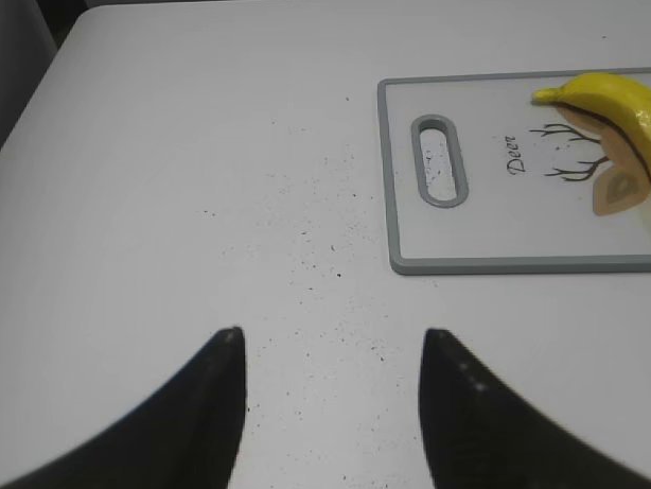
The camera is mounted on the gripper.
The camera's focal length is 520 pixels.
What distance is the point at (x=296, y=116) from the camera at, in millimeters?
506
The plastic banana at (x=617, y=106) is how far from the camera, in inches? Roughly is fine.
18
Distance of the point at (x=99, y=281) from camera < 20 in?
Yes.
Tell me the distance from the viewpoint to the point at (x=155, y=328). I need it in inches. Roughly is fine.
15
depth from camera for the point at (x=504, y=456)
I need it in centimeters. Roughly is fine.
7
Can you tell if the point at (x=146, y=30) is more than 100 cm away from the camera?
No.
